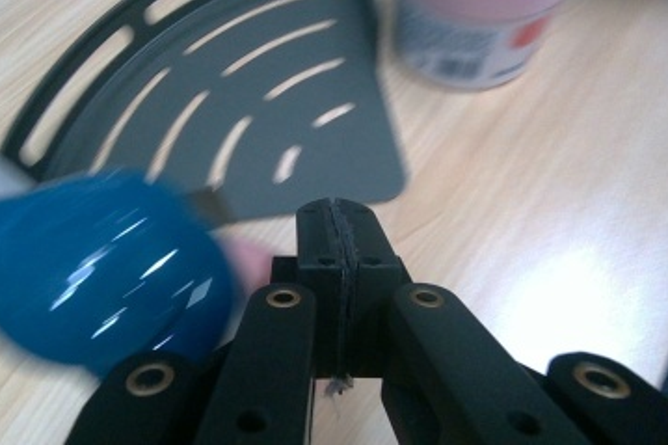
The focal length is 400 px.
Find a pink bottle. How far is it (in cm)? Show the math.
Position in the image: (467, 40)
Edge pixels: (395, 43), (538, 43)
Span in pixels = 538 - 395 = 143 px
Real span ~ 8.3 cm
Depth = focal length * real span / span in pixels = 400 * 8.3 / 143 = 23.2 cm
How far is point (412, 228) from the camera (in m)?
0.215
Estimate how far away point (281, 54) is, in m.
0.284
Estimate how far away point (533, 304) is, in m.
0.191
